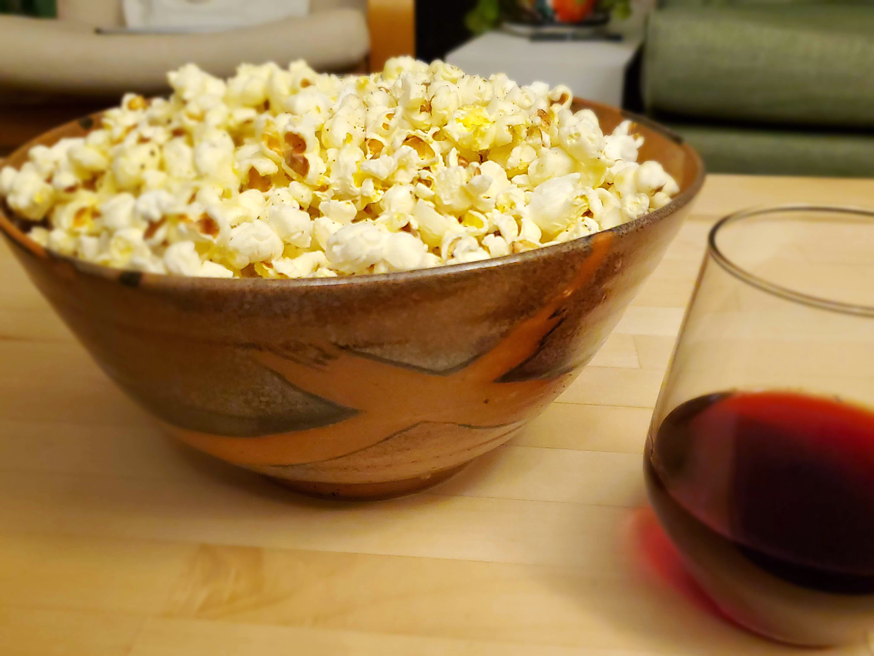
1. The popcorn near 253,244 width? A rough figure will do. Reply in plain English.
Looks like 2 cm.
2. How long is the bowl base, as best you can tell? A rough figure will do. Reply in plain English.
It's about 8 cm long.
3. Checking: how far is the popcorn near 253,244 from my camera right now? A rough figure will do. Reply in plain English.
About 38 cm.
